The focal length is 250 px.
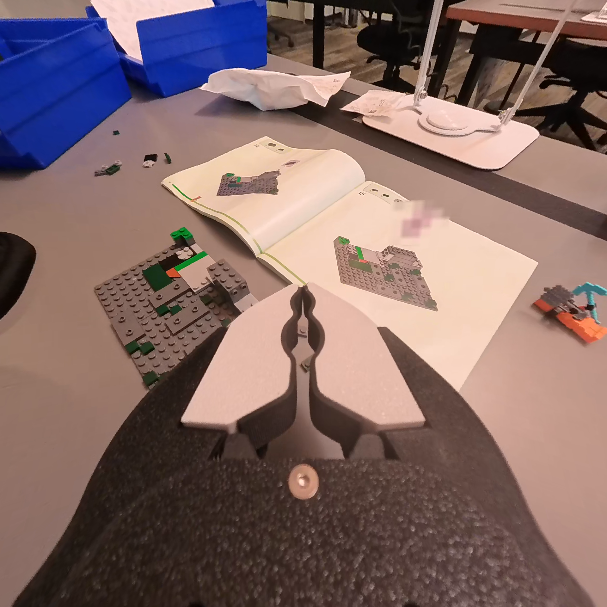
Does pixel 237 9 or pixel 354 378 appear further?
pixel 237 9

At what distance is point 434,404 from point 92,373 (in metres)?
0.227

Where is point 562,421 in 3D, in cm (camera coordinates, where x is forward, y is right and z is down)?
(16.3, 16.6, 7.6)

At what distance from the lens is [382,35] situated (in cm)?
171.3

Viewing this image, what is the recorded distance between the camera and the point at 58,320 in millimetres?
214

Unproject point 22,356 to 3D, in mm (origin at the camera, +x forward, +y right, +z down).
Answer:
(197, -217, 41)

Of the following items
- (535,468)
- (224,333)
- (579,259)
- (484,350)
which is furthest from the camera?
(579,259)

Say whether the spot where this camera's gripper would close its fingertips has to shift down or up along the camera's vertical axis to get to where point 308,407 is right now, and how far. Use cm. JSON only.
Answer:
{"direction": "down", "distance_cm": 7.9}

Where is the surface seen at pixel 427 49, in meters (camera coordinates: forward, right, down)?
(0.370, 0.180, -0.369)

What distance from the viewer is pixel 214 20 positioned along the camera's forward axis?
1.533ft

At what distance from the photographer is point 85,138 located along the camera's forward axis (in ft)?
1.324

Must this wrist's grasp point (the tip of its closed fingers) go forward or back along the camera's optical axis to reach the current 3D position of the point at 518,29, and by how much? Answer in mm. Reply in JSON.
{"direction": "forward", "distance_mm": 943}

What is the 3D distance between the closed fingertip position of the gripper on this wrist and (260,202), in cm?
15.9

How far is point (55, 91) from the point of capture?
0.351 meters

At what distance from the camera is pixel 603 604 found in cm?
11.9

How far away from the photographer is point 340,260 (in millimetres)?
243

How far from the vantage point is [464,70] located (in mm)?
2605

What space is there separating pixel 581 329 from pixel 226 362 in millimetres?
257

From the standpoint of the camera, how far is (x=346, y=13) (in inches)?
154.78

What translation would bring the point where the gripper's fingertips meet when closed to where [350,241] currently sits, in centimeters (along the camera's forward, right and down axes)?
(11.3, 4.7, -5.4)

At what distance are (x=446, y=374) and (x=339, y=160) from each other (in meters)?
0.260

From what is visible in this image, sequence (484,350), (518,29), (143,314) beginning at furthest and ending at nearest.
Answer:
(518,29)
(143,314)
(484,350)

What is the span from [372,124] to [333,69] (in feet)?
10.660

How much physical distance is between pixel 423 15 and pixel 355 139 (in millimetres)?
1524

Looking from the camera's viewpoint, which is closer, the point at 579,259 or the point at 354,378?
the point at 354,378

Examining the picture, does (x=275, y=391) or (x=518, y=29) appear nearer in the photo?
(x=275, y=391)

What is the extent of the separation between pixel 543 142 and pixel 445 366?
0.410m
